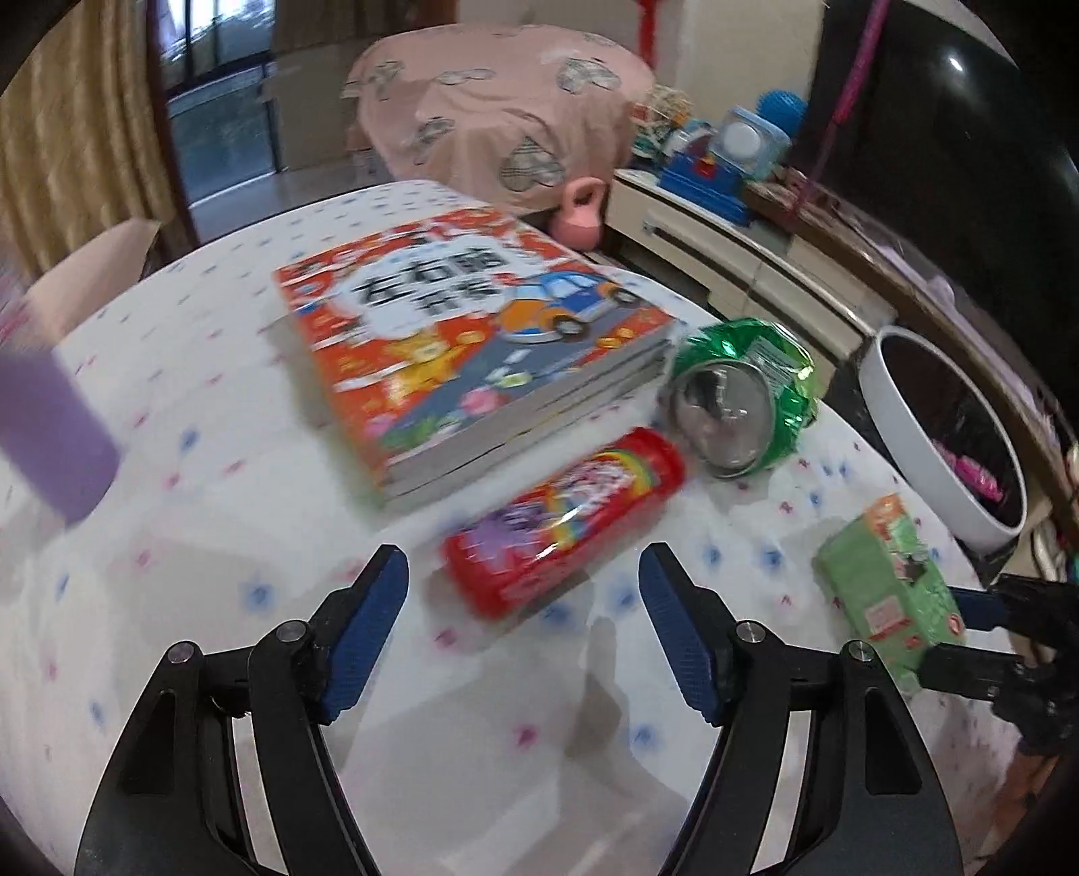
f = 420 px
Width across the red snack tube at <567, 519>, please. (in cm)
2.9cm.
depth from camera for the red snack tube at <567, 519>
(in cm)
12.5cm.
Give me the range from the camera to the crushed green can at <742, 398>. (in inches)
6.0in.
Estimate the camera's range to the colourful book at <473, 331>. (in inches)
7.0in.
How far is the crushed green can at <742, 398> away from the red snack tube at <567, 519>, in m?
0.092m.
